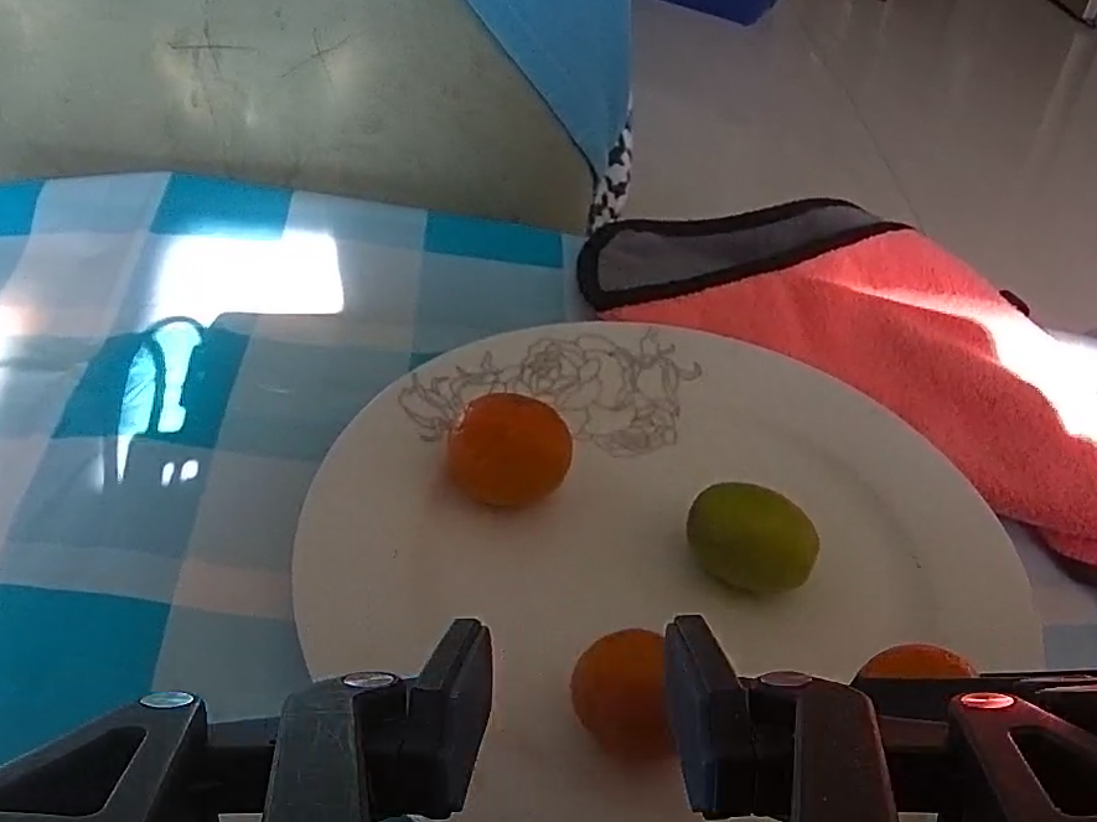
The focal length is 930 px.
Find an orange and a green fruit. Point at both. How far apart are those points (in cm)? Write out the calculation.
Orange: pixel (511, 441), depth ≈ 24.7 cm
Green fruit: pixel (753, 537), depth ≈ 23.9 cm
Gap in the image plane ≈ 6.8 cm
Depth gap = 24.7 - 23.9 = 0.8 cm
Total distance = sqrt(gap in the image plane^2 + depth gap^2) = sqrt(6.8^2 + 0.8^2) = 6.8 cm
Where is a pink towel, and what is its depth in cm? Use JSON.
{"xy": [883, 314], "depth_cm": 33.5}
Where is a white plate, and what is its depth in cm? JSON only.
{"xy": [669, 414], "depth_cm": 29.9}
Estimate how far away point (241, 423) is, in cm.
27.3
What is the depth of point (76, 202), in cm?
33.6
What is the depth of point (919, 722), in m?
0.098
